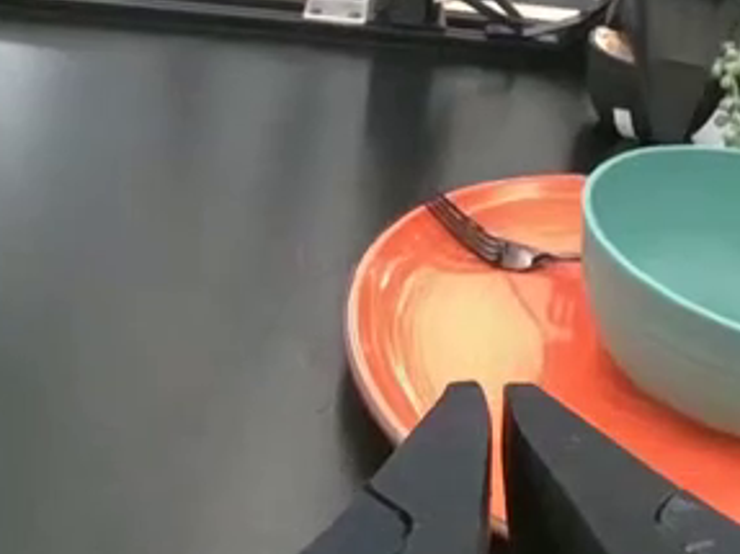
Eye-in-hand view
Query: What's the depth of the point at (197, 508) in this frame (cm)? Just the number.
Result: 28.1
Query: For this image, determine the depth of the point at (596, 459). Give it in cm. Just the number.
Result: 8.0
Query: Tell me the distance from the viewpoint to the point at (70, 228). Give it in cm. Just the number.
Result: 42.3
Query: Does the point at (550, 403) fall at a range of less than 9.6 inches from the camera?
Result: Yep.
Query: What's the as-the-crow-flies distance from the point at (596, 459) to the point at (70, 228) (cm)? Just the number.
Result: 38.5
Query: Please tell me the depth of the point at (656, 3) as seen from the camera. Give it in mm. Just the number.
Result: 368
